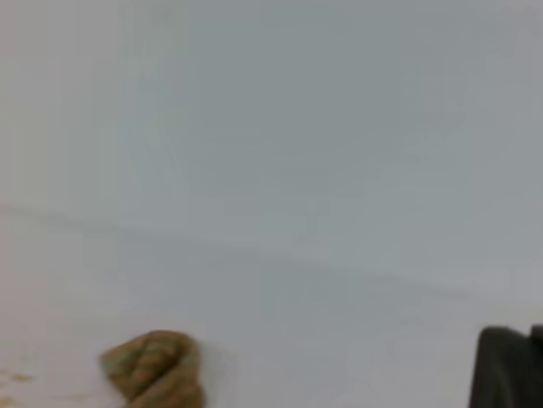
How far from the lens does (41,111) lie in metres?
0.675

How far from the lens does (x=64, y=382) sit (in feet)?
1.676

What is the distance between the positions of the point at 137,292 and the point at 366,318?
8.31 inches

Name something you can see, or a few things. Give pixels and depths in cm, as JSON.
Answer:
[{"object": "rag", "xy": [154, 380], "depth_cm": 51.4}]

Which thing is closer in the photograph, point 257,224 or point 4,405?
point 4,405

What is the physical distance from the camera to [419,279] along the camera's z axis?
0.671 metres

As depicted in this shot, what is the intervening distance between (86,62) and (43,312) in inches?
9.53

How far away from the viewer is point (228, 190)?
0.673 m

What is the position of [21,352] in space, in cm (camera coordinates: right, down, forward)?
(-19.9, 11.8, 53.1)

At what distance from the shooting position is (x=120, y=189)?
696 mm

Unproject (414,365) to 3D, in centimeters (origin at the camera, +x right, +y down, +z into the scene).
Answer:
(12.1, 13.6, 57.4)

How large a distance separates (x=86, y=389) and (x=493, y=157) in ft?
1.301

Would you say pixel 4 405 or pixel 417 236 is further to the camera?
pixel 417 236

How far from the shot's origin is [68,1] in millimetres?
621

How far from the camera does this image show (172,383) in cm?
49.9

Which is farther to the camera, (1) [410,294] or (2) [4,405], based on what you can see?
(1) [410,294]

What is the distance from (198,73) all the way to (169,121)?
5.9 cm

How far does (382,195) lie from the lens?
64.4cm
